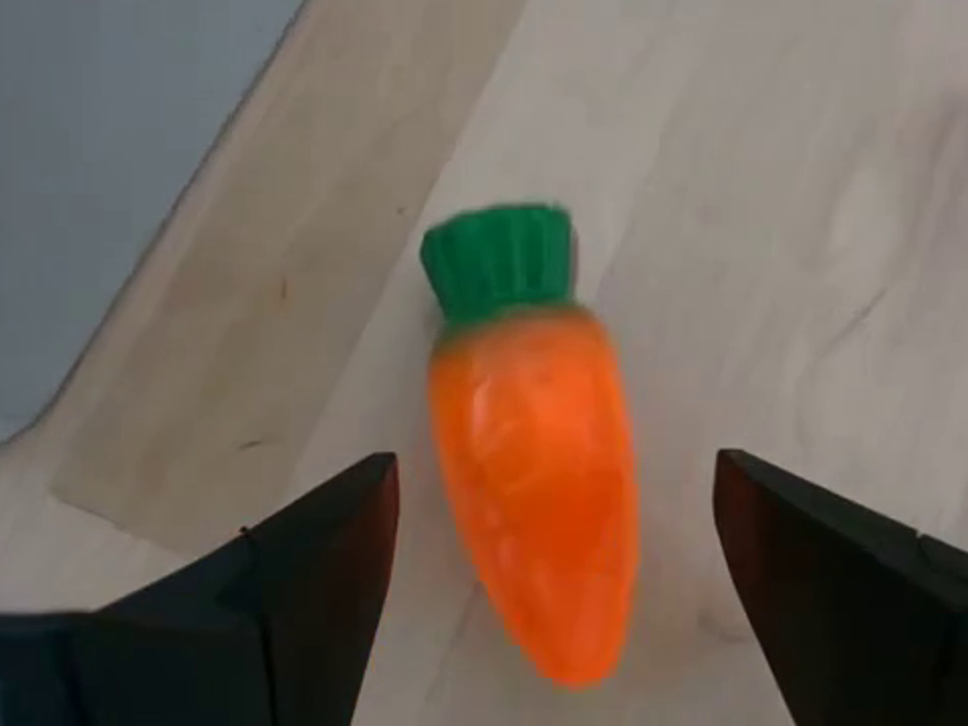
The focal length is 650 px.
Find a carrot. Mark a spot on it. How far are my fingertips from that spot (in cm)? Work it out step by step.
Where the fingertips would meet: at (551, 475), depth ≈ 10.9 cm
Carrot: at (525, 390), depth ≈ 10.8 cm
Forward = object depth − fingertip depth = 10.8 − 10.9 = -0.1 cm
Right of the fingertips ≈ -0.4 cm
Down from the fingertips ≈ -1.4 cm
Straight-line distance = √(forward² + right² + down²) = √((-0.1)² + (-0.4)² + (-1.4)²) = 1.5 cm
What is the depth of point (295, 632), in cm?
6.4
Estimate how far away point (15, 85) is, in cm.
15.5
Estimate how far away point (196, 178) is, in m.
0.152
